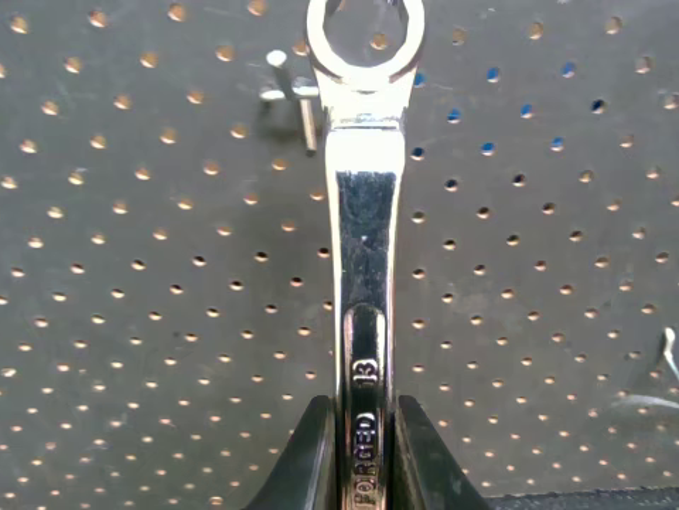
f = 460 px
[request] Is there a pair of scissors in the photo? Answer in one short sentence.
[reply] No, there are no scissors in the photo.
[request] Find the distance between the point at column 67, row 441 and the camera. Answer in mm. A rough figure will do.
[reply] Around 246 millimetres.
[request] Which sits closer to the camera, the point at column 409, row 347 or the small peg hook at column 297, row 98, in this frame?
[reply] the small peg hook at column 297, row 98
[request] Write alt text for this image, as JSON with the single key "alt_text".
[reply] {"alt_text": "A shiny metal wrench marked 13 and FORGED, between dark gripper fingers in front of a gray perforated board."}
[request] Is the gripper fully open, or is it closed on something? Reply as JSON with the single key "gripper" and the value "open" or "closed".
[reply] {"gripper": "closed"}
